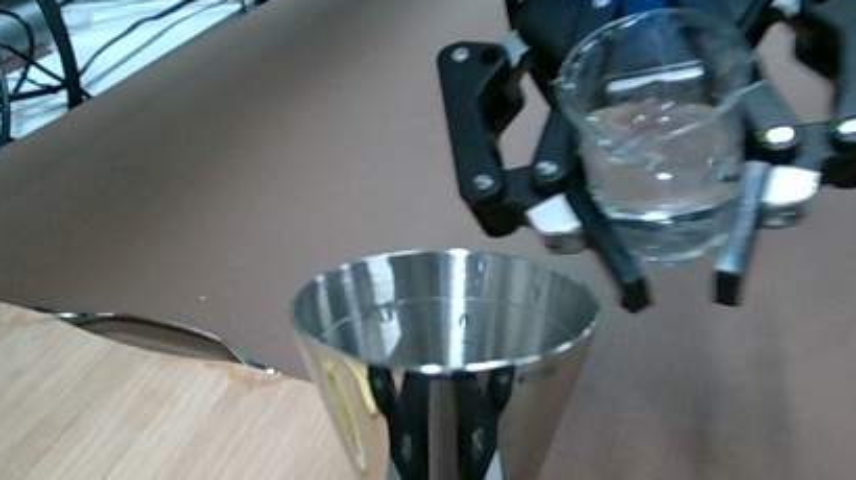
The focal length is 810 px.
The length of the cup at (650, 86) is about 69 mm.
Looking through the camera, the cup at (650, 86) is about 223 mm away.
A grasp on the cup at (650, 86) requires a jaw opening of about 47 mm.
